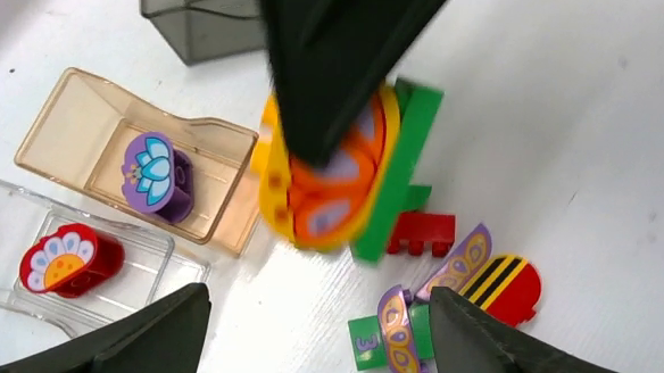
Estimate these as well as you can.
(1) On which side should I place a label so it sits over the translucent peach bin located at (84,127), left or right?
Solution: left
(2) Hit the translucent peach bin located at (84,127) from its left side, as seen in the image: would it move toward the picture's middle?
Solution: yes
